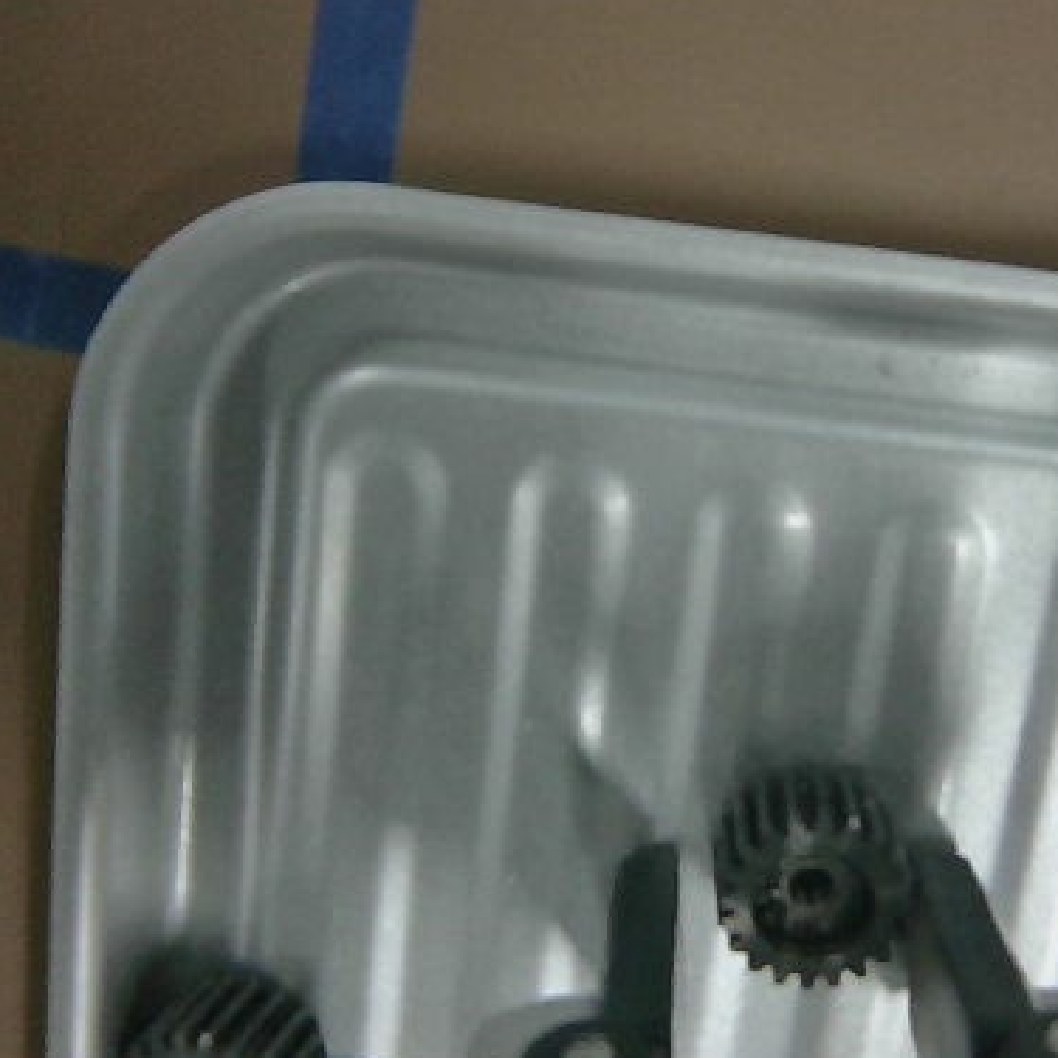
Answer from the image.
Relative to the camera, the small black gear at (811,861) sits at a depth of 0.143 metres.
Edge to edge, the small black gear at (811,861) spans 0.021 metres.
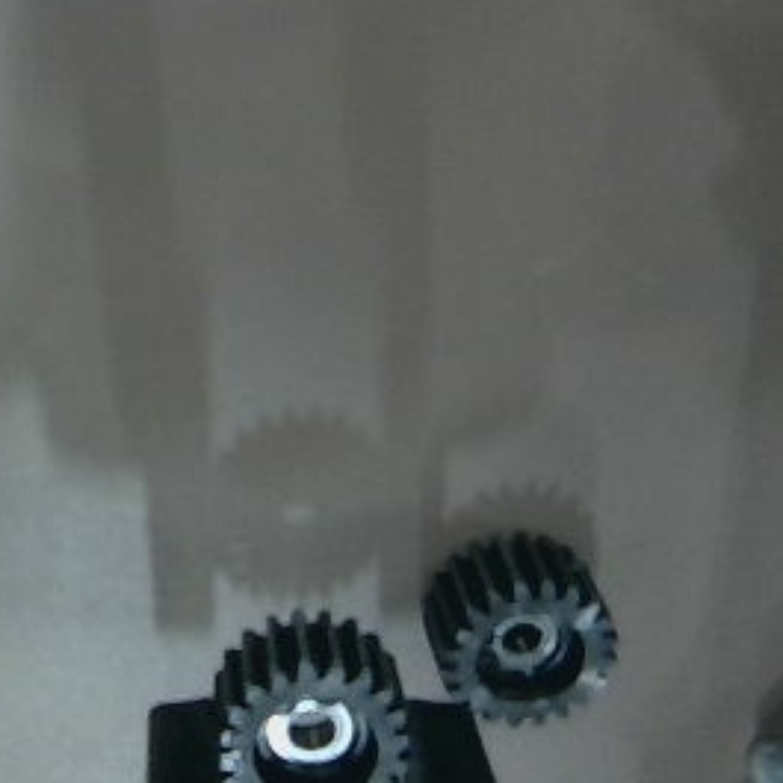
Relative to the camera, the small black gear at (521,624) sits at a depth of 0.166 metres.
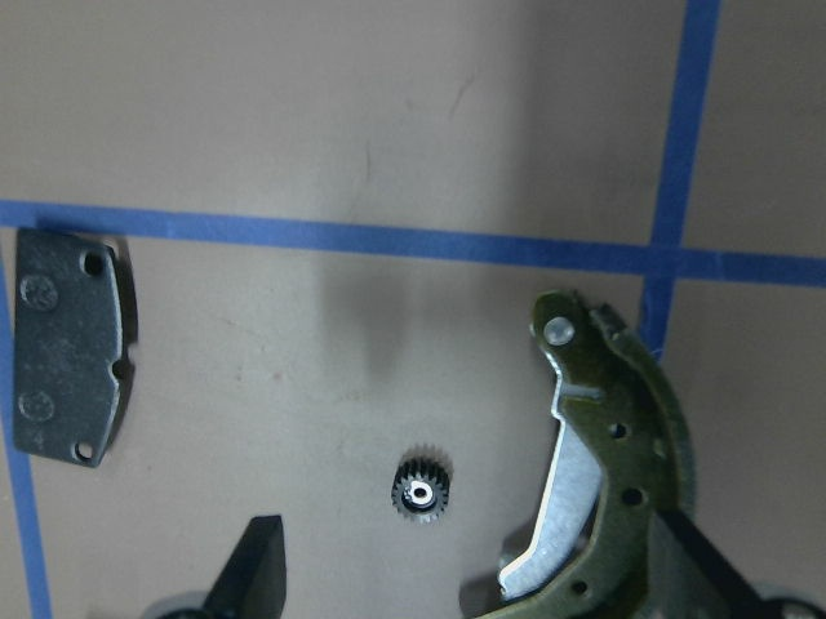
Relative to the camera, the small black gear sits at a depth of 0.223 metres.
